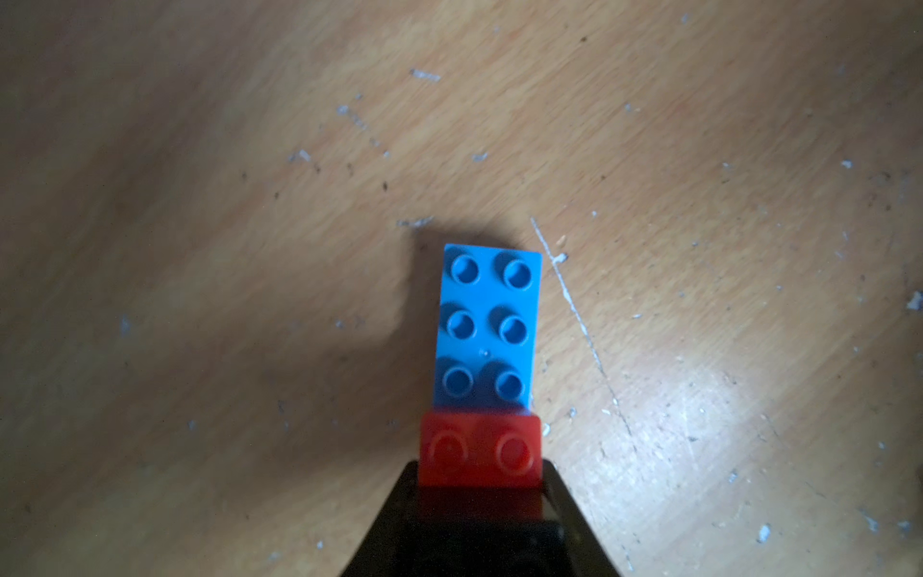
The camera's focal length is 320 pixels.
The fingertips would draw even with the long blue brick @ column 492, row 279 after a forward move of 1 inch.
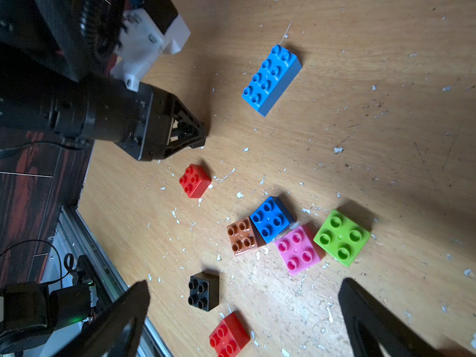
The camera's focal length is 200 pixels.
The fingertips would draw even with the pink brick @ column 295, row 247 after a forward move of 3 inches.
